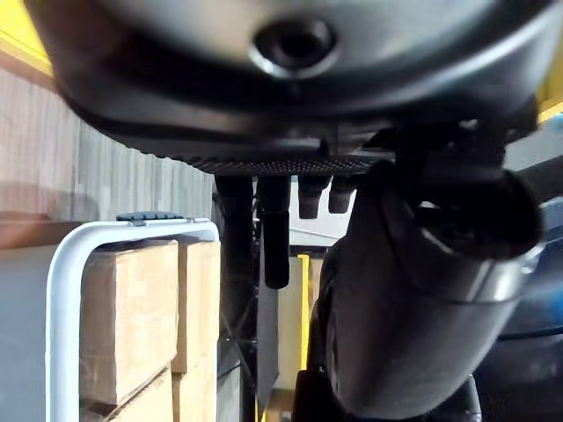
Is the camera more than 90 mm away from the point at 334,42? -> Nope.
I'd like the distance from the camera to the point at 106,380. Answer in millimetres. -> 371 mm.
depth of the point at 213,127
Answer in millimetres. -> 50 mm.
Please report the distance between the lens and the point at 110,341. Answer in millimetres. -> 368 mm.
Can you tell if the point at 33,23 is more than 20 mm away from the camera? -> Yep.
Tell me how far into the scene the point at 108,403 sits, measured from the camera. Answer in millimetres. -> 375 mm.
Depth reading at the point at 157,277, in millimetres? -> 445 mm.
